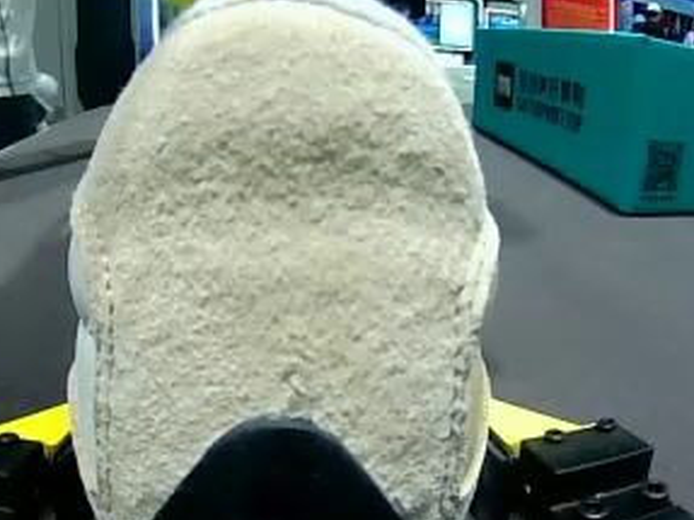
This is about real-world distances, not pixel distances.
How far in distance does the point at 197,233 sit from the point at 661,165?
40.7cm

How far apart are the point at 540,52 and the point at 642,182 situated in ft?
0.64

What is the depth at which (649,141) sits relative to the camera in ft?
1.12

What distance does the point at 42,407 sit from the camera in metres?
0.15

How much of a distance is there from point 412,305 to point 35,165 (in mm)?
533

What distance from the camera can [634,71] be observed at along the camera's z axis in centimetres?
32.8

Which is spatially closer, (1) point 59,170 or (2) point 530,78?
(1) point 59,170

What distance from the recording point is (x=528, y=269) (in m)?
0.28

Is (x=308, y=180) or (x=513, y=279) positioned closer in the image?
(x=308, y=180)

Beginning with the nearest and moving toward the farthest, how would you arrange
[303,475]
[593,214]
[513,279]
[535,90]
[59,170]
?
[303,475], [513,279], [593,214], [59,170], [535,90]

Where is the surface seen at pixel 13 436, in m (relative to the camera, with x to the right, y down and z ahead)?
(-0.057, 0.033, 0.072)

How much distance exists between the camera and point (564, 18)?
5603 mm

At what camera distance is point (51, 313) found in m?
0.21

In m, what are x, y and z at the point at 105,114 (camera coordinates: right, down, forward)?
(-0.399, -0.240, 0.761)

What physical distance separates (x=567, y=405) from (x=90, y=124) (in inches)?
29.16

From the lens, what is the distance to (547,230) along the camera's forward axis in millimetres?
331

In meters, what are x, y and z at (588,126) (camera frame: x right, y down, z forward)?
(0.215, -0.111, 0.404)

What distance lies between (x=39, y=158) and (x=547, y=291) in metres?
0.52

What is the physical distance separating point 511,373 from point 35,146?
0.60m

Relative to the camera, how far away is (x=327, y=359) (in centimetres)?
5.5

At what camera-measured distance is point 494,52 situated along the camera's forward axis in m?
0.59

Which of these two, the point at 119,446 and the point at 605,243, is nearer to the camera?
the point at 119,446

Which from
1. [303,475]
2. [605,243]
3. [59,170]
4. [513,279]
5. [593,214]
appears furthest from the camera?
[59,170]
